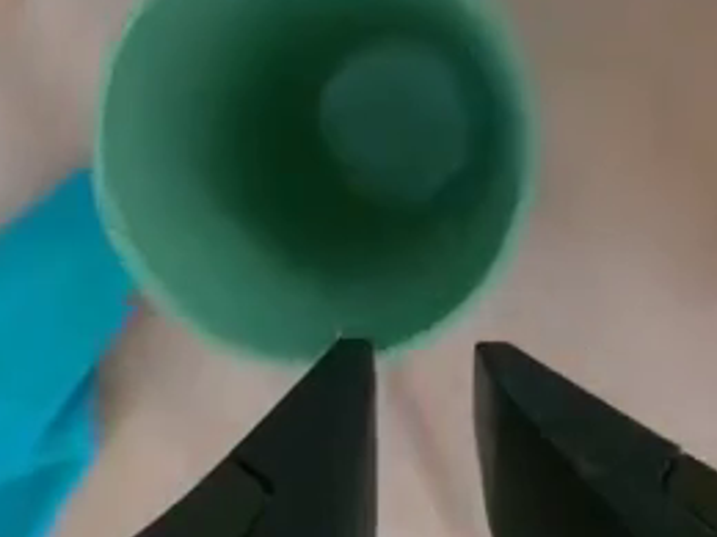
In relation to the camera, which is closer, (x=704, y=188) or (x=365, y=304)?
(x=365, y=304)

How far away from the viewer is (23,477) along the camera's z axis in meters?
0.312

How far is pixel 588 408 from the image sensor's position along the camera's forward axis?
0.088m

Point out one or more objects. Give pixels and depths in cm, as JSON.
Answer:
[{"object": "green cup", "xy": [312, 139], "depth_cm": 29.0}]

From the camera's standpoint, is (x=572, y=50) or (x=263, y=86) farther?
(x=572, y=50)

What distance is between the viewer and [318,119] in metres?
0.291

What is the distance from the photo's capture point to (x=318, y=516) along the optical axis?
65 millimetres

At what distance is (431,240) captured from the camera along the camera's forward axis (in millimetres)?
256

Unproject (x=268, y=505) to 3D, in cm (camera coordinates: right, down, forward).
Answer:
(-0.7, 1.7, 6.6)

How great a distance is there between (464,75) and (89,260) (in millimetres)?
133

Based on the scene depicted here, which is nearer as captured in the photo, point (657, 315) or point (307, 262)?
point (307, 262)

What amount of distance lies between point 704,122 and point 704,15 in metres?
0.032

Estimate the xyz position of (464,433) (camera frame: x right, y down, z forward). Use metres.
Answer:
(0.035, 0.055, 0.303)

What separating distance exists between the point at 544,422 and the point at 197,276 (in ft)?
0.392

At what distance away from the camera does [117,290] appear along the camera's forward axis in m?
0.293

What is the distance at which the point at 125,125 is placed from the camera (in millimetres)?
184

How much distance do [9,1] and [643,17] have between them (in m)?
0.210

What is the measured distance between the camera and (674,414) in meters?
0.290
